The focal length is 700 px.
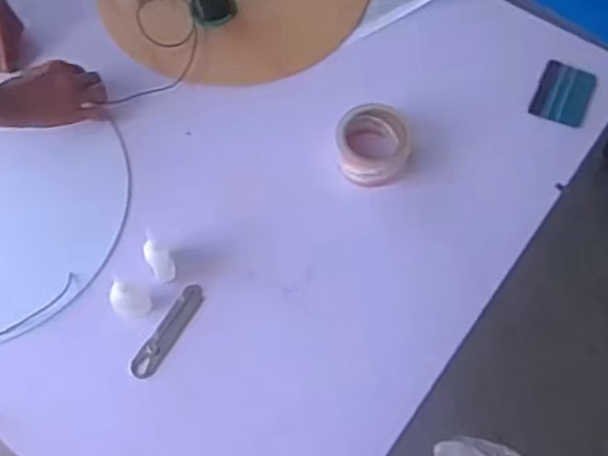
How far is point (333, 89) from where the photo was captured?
96.4cm

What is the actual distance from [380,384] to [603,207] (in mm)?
363

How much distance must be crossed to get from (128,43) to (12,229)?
0.325m

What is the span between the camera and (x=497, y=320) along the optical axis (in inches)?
33.10

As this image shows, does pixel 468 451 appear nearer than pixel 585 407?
Yes

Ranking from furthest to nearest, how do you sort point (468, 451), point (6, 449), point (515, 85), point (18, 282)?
point (515, 85), point (18, 282), point (6, 449), point (468, 451)

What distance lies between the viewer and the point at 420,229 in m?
0.889

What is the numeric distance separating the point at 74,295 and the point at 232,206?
0.228m

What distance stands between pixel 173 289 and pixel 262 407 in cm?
18.3

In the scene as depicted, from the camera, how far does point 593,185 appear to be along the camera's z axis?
3.023 ft

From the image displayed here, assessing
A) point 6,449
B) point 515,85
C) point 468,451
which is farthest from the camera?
point 515,85

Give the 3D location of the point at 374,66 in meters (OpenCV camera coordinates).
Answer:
(0.094, -0.216, 0.967)

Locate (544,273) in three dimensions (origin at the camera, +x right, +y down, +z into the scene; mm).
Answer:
(293, 56, 863)

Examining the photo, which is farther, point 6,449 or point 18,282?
point 18,282

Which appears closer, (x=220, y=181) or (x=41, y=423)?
(x=41, y=423)

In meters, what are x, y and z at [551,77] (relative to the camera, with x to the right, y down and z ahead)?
(0.345, -0.209, 1.008)

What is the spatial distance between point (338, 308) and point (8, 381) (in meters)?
0.407

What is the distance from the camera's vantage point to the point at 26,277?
88.2 centimetres

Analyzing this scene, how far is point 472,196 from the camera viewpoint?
0.902m

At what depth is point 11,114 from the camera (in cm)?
90.2

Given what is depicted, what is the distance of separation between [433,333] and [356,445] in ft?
0.533

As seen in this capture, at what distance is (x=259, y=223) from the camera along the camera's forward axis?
896mm

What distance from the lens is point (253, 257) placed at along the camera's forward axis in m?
0.887
